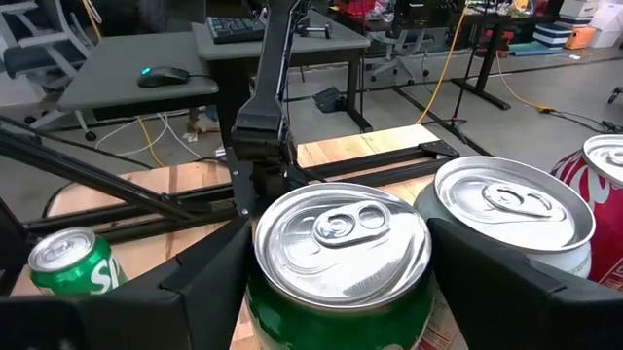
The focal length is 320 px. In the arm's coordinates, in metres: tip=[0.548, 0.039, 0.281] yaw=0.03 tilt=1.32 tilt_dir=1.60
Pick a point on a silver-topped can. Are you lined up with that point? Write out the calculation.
Silver-topped can: pixel (511, 219)
Going straight down, the gripper lands at: (348, 227)
Offset right in the picture ≈ 0.059 m
Offset up in the picture ≈ 0.004 m
Picture right, in the arm's axes = (cos(yaw), sin(yaw)) = (cos(0.03), sin(0.03)) = (1.000, 0.030)
Picture up, in the arm's axes = (-sin(yaw), cos(yaw)) = (-0.030, 1.000)
Move = offset right · picture right + offset up · picture up = 0.059 · (1.000, 0.030) + 0.004 · (-0.030, 1.000) = (0.059, 0.006) m
Target = tip + move = (0.548, 0.039) + (0.059, 0.006) = (0.607, 0.045) m
Length of the move = √(0.059² + 0.006²) = 0.059 m
Lined up (within 0.02 m)? 0.059 ≥ 0.02, so no
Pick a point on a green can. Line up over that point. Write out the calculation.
Green can: pixel (340, 258)
Going straight down, the gripper lands at: (348, 227)
Offset right in the picture ≈ -0.004 m
Offset up in the picture ≈ -0.018 m
Picture right, in the arm's axes = (cos(yaw), sin(yaw)) = (cos(0.03), sin(0.03)) = (1.000, 0.030)
Picture up, in the arm's axes = (-sin(yaw), cos(yaw)) = (-0.030, 1.000)
Move = offset right · picture right + offset up · picture up = -0.004 · (1.000, 0.030) + (-0.018) · (-0.030, 1.000) = (-0.003, -0.018) m
Target = tip + move = (0.548, 0.039) + (-0.003, -0.018) = (0.545, 0.021) m
Length of the move = √((-0.003)² + (-0.018)²) = 0.018 m
Already lined up (within 0.02 m)? 0.018 < 0.02, so yes
